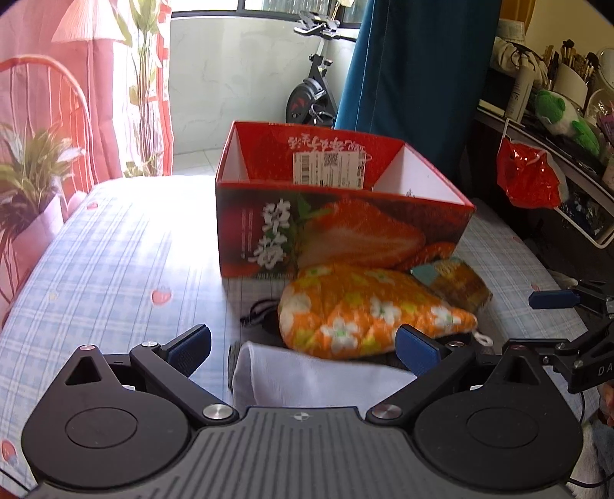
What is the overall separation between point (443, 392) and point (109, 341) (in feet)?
0.997

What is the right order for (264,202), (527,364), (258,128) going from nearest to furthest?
1. (527,364)
2. (264,202)
3. (258,128)

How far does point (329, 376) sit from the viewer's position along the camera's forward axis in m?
0.192

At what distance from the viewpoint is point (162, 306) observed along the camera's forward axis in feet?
0.954

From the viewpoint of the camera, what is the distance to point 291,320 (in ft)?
0.721

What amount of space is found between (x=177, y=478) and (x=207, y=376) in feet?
0.747

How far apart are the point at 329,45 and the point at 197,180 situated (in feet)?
5.183

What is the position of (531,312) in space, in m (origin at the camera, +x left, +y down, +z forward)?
(-0.382, 0.089, 0.359)

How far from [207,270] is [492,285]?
436 millimetres

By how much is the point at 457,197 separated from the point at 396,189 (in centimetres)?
13.4

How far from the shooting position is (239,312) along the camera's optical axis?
0.999 ft

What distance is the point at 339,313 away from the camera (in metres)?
0.234

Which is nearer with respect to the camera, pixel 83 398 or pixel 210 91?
pixel 83 398

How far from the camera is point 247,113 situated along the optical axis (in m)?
1.869

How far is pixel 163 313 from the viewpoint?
0.285 m

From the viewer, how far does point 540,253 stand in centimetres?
60.1

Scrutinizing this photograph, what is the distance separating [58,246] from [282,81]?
196.7cm

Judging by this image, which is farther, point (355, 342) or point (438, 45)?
point (438, 45)

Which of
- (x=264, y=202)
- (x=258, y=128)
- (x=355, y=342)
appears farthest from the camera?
(x=258, y=128)

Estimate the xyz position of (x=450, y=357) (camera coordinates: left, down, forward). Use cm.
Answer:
(-4.9, 3.3, 8.2)

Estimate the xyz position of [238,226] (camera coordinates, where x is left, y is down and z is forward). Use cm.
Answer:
(6.5, -3.3, 28.6)

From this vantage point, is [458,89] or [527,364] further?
[458,89]

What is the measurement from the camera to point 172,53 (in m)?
1.344
